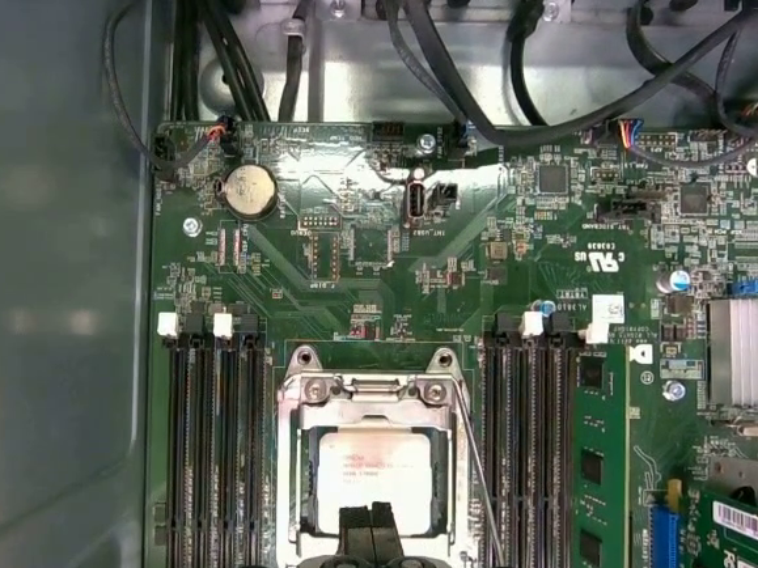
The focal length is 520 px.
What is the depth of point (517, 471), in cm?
20.2
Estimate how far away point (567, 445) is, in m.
0.20
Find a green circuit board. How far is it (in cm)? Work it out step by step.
Position in the image: (574, 232)
Edge pixels: (150, 361), (707, 375)
Size in pixels = sqrt((707 - 150)^2 + (375 - 361)^2) = 557 px
Real size ≈ 22.4 cm
Distance = focal length * real size / size in pixels = 520 * 22.4 / 557 = 20.9 cm
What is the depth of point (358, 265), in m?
0.21
